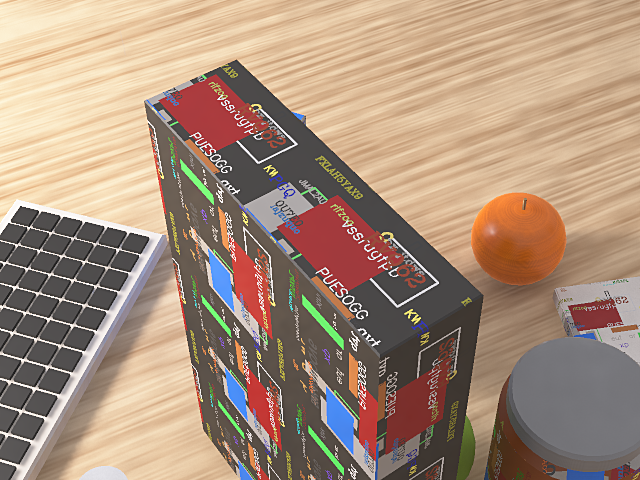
Check: pixel 294,167 nearer than 100cm to camera? -> Yep.
Check: the box @ 306,297 nearer than 59cm to camera? -> Yep.
Check: pixel 451,465 nearer than 80cm to camera? -> Yep.
